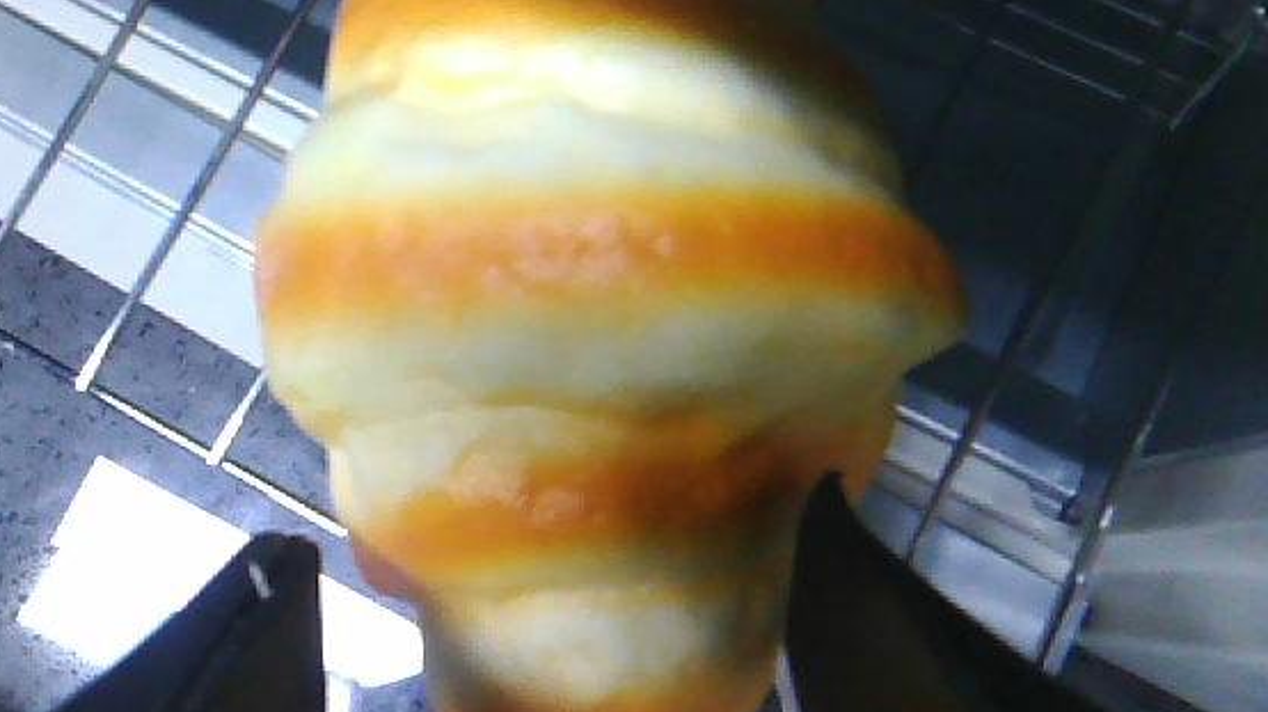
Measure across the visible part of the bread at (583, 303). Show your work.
True size ≈ 6.8 cm
Opposite edges: (316, 432), (889, 156)
Size in the image = √((889 − 316)² + (432 − 156)²) = 636 px
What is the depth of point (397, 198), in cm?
11.4
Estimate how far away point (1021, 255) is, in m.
0.221
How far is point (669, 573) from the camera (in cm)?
11.1
